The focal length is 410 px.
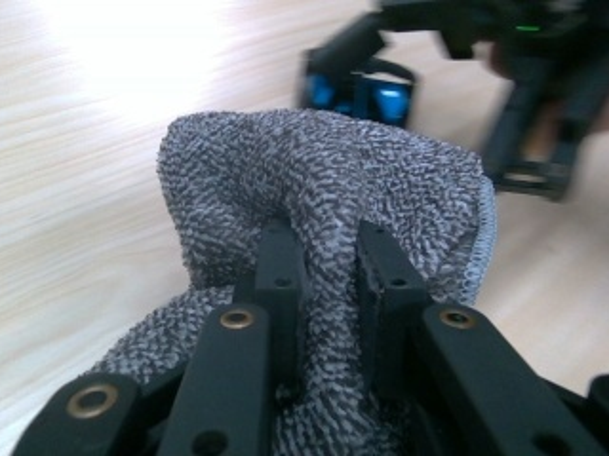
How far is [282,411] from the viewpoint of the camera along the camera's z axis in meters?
0.077

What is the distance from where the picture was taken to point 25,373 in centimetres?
15.1

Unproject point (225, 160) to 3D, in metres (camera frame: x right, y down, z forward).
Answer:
(-0.020, -0.017, 0.105)

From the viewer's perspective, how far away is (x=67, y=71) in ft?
0.778

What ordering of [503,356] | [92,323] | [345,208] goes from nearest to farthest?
[503,356] → [345,208] → [92,323]

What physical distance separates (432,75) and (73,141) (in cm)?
24.2

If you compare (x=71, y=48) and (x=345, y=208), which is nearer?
(x=345, y=208)

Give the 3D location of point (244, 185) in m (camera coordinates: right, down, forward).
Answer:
(-0.015, -0.011, 0.101)

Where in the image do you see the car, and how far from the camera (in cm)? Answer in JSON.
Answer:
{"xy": [360, 94], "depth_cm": 22.8}

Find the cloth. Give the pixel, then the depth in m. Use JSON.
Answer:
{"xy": [326, 208], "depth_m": 0.088}

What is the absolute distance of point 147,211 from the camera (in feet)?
0.650

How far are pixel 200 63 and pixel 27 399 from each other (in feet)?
0.686

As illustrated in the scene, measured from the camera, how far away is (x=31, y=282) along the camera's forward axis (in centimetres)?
16.9

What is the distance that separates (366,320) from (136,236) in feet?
0.475

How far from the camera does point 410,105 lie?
232 mm

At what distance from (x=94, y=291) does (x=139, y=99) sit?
0.396 ft

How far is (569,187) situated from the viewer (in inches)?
5.92

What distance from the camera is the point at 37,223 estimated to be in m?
0.183

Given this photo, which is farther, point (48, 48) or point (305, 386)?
point (48, 48)
